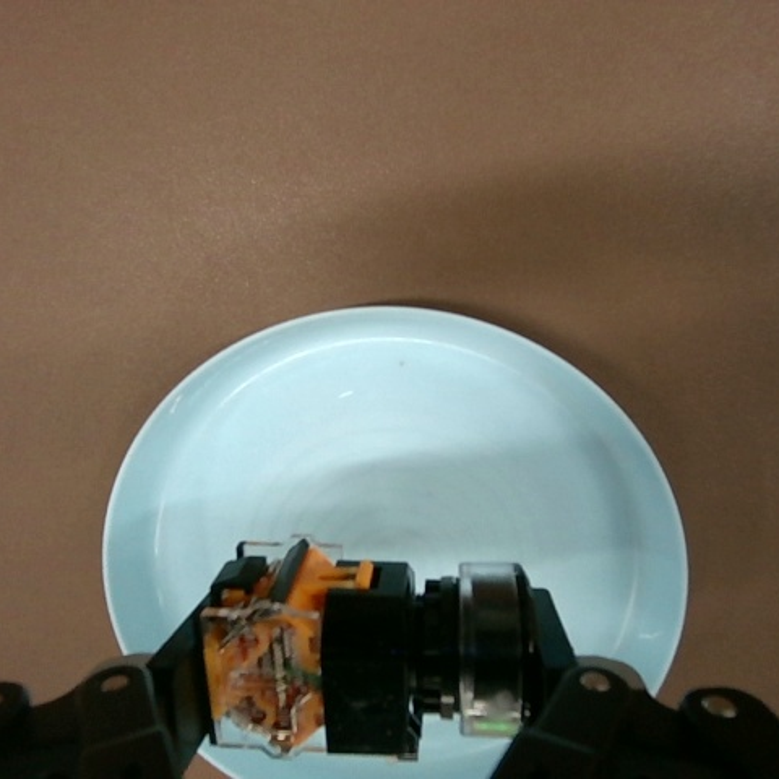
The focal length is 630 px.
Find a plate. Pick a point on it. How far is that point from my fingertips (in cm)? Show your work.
Where the fingertips would meet: pixel (378, 634), depth ≈ 16.4 cm
Plate: pixel (421, 437), depth ≈ 20.2 cm
Ahead = object depth - fingertip depth = 20.2 - 16.4 = 3.8 cm
Right of the fingertips ≈ 1.1 cm
Down from the fingertips ≈ -4.9 cm
Distance = sqrt(ahead^2 + right^2 + down^2) = sqrt(3.8^2 + 1.1^2 + (-4.9)^2) = 6.3 cm
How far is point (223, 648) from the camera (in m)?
0.124
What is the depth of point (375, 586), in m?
0.129
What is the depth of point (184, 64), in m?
0.182
